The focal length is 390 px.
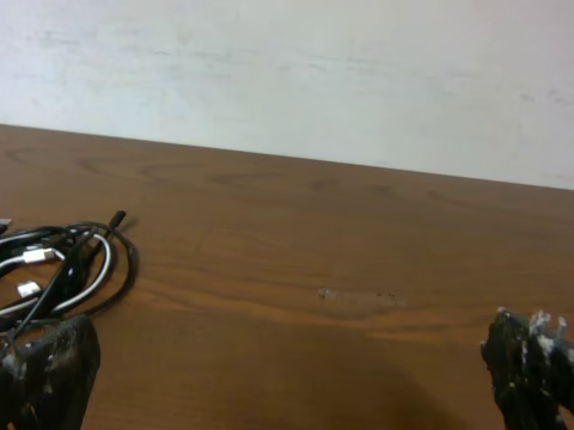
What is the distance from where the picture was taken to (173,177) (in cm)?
52.8

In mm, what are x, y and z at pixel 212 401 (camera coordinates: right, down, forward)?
(-50, 125, 259)

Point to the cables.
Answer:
[25,281]

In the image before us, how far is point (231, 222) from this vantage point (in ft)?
1.46

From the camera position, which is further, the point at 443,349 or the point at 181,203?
the point at 181,203

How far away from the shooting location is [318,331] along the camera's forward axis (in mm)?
318

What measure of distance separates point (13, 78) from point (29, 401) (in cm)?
70.8

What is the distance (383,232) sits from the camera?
453 millimetres

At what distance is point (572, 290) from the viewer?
0.39 metres

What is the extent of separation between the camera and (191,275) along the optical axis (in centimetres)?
36.4

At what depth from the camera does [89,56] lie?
0.58 meters

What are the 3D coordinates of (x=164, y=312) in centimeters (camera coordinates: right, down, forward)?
(-10.2, 8.1, 32.3)

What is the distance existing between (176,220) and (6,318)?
0.19m

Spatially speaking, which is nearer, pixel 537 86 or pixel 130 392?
pixel 130 392

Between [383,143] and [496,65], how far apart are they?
182mm

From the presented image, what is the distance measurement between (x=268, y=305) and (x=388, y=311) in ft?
0.35

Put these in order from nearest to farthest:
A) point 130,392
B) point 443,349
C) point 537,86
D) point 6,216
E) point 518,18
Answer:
point 130,392 → point 443,349 → point 6,216 → point 518,18 → point 537,86

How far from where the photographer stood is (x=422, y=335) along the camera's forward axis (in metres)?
0.32
